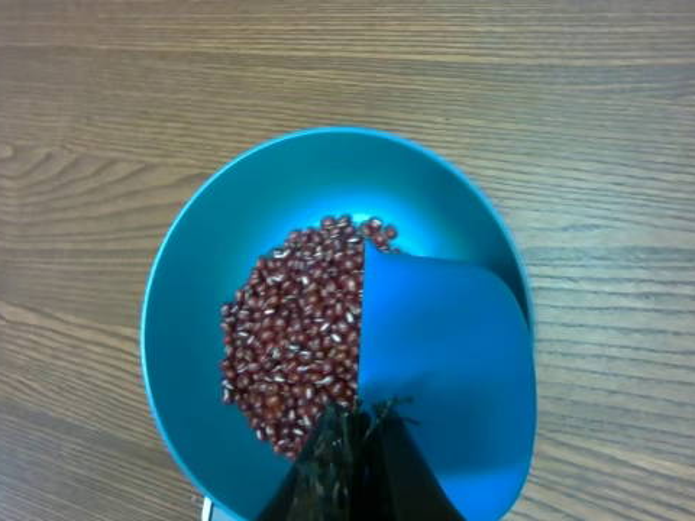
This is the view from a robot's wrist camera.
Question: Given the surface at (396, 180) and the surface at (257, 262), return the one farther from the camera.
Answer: The surface at (257, 262)

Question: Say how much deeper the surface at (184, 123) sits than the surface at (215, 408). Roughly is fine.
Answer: 12 centimeters

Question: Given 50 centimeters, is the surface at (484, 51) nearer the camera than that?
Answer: Yes

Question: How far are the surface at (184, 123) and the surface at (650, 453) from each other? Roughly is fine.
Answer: 36 centimeters

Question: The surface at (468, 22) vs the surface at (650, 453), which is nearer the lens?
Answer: The surface at (650, 453)

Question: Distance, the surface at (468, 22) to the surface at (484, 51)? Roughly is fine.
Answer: 2 centimeters

